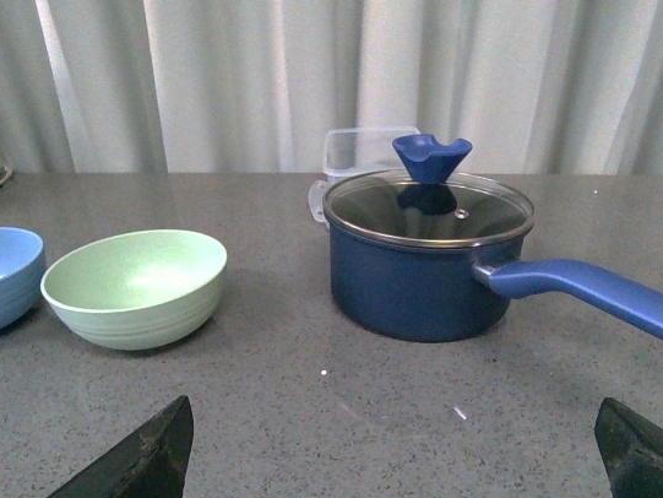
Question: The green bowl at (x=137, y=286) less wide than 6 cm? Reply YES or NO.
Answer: NO

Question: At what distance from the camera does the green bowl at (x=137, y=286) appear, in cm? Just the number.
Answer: 43.5

